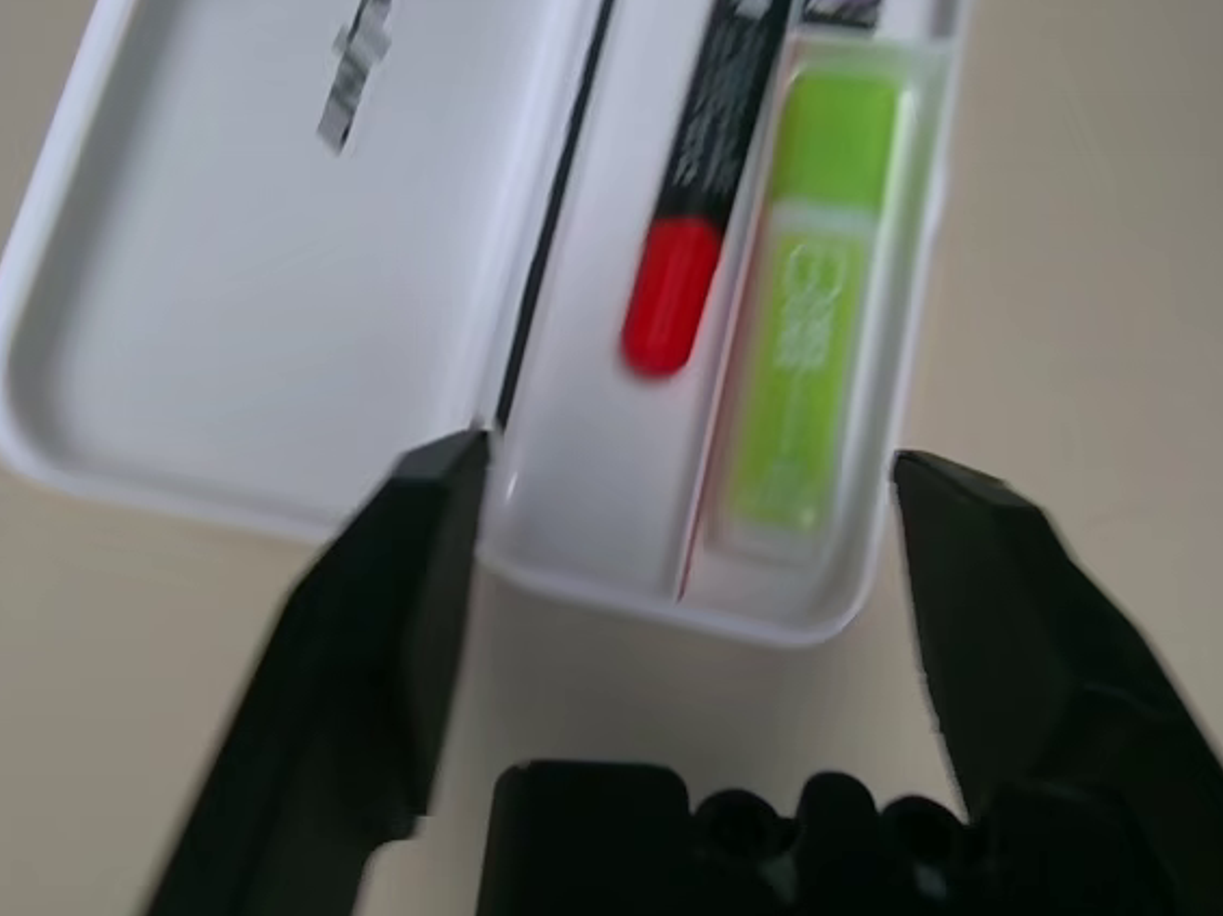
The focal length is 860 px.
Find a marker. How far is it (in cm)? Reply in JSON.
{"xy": [747, 24], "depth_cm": 19.8}
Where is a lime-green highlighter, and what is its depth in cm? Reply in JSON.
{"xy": [834, 148], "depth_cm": 19.2}
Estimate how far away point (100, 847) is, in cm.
19.0
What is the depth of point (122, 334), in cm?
13.4
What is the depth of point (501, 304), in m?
0.20
